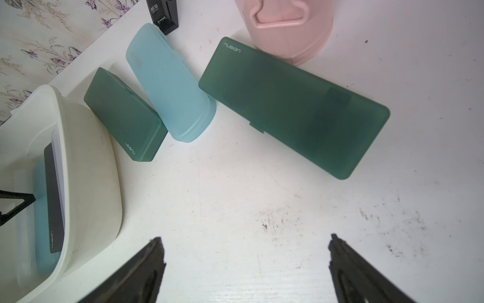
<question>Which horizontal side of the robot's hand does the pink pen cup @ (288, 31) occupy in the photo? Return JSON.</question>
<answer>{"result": "right"}</answer>
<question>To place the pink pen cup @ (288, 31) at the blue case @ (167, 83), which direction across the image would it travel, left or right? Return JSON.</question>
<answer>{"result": "left"}</answer>
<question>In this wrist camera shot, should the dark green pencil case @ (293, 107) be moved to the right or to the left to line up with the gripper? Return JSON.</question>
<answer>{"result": "left"}</answer>
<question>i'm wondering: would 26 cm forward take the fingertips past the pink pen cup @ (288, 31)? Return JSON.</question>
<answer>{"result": true}</answer>
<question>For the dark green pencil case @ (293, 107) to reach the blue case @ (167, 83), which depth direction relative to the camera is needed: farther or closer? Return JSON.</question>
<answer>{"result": "farther"}</answer>
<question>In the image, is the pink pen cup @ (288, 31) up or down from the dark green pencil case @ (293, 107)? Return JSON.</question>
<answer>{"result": "up"}</answer>
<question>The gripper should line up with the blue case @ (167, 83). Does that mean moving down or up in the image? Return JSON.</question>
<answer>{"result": "up"}</answer>
